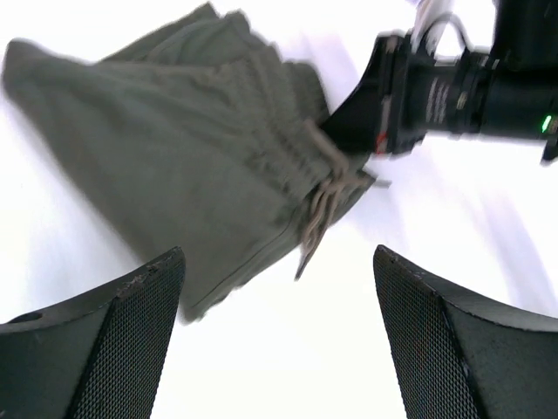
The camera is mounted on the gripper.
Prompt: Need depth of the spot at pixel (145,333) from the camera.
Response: 10.5 cm.

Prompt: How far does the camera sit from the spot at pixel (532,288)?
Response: 45.2 cm.

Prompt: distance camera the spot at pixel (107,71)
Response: 29.1 cm.

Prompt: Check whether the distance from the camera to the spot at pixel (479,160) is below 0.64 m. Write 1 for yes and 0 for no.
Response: 1

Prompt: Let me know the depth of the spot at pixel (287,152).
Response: 32.9 cm.

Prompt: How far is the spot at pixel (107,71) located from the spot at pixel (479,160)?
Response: 47.5 cm.

